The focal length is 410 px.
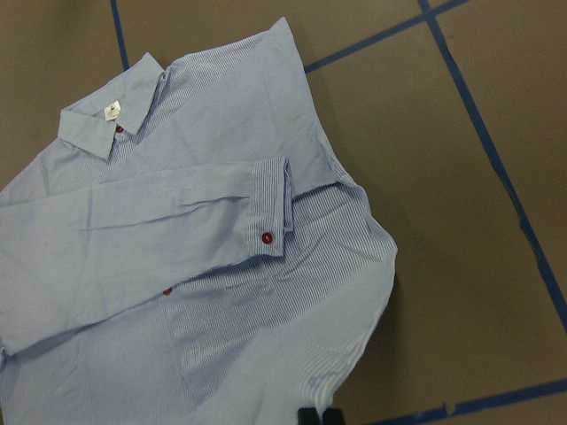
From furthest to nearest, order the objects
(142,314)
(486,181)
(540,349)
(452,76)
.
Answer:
(142,314) > (452,76) > (486,181) > (540,349)

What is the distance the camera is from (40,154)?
23.87 inches

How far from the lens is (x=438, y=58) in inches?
17.88

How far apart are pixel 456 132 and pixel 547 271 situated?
162mm

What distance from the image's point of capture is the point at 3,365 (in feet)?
1.824

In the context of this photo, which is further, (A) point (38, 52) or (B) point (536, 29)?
(A) point (38, 52)

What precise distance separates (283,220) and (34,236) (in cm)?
36.8

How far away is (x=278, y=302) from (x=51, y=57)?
53.8 centimetres

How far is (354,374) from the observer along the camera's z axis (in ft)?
1.369

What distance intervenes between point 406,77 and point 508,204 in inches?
6.97

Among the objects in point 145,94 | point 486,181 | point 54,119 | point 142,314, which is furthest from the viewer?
point 54,119

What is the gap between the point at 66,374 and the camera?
0.522m

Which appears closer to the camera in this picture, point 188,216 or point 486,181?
point 486,181

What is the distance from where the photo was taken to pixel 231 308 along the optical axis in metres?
0.470

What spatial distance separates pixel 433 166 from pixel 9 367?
0.604m

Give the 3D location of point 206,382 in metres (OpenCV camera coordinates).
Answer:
(-0.088, 0.193, 0.461)

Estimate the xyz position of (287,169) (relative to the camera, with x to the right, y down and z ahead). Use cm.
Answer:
(0.3, -4.9, 48.4)

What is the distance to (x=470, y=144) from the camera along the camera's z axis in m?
0.426

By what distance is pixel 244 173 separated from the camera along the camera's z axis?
1.636 ft

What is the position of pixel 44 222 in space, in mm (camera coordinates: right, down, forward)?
(-336, 16, 574)

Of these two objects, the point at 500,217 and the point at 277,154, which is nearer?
the point at 500,217

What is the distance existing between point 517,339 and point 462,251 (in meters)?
0.093

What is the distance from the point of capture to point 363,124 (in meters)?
0.466
